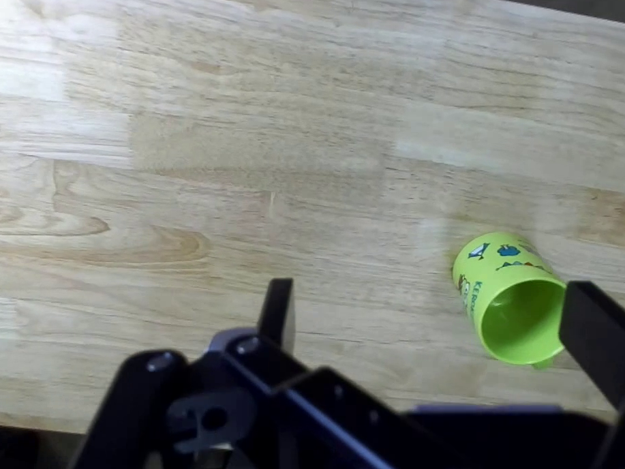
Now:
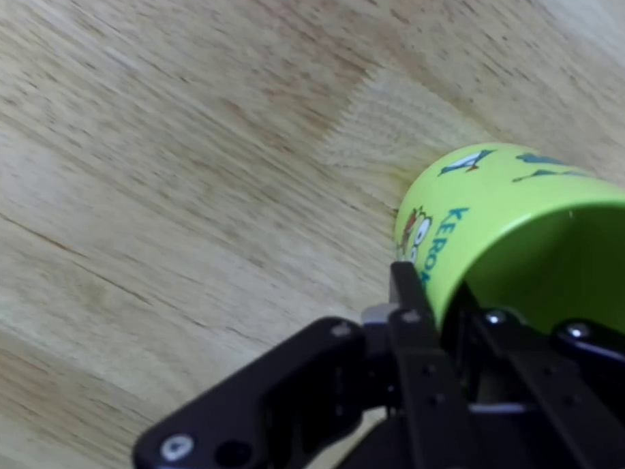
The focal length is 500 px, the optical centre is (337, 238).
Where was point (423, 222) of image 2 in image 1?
[466, 284]
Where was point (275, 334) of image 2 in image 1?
[420, 335]
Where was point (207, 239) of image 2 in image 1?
[377, 309]
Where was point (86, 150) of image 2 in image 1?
[318, 294]
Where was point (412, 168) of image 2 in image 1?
[453, 249]
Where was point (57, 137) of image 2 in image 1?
[306, 294]
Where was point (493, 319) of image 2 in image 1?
on the gripper
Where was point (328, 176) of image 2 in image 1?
[418, 266]
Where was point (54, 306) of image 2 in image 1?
[324, 358]
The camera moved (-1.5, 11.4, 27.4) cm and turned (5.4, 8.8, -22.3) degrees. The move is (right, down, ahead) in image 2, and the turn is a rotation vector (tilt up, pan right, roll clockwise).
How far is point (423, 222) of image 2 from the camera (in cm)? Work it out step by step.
Match in image 1: (466, 284)
Lens distortion: small
Without the rotation = (466, 284) rotated by (-5.4, -8.8, 22.3) degrees = (354, 360)
Disparity in y = 360 - 222 = 138 px
Pixels from centre = 360 - 238 = 122 px
Depth = (focal length * move down - pixels from centre * move ahead) / disparity = (500 * 11.4 - 122 * 27.4) / 138 = (5700 - 3342.8) / 138 = 2357.2 / 138 = 17.1 cm
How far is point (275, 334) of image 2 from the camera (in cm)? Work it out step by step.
Match in image 1: (420, 335)
Lens distortion: small
Without the rotation = (420, 335) rotated by (-5.4, -8.8, 22.3) degrees = (293, 393)
Disparity in y = 393 - 334 = 59 px
Pixels from centre = 393 - 238 = 155 px
Depth = (focal length * move down - pixels from centre * move ahead) / disparity = (500 * 11.4 - 155 * 27.4) / 59 = (5700 - 4247) / 59 = 1453 / 59 = 24.6 cm
